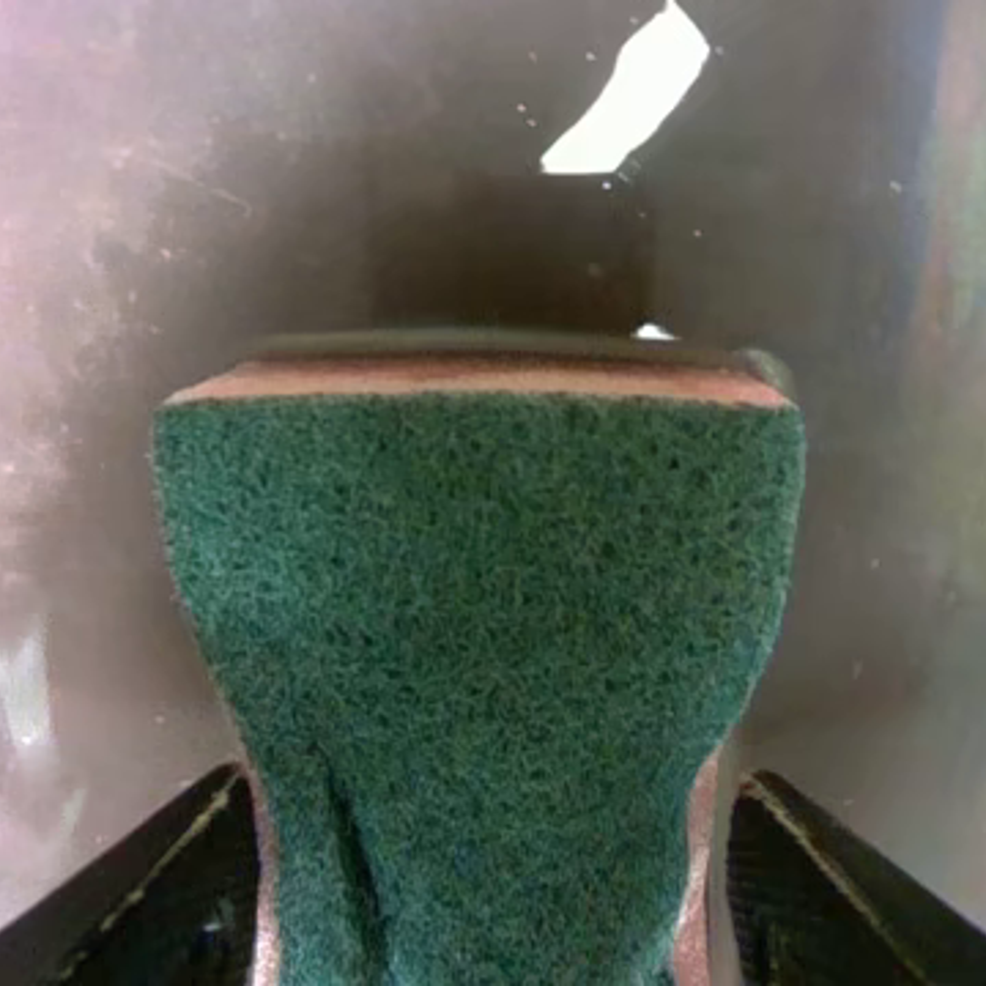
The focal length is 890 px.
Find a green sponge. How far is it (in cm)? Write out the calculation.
Position in the image: (483, 565)
Edge pixels: (220, 687), (751, 687)
Size in pixels = 751 - 220 = 531 px
Physical size ≈ 4.7 cm
Distance = focal length * physical size / size in pixels = 890 * 4.7 / 531 = 7.9 cm
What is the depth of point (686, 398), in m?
0.073
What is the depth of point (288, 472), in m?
0.074
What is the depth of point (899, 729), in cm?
10.7
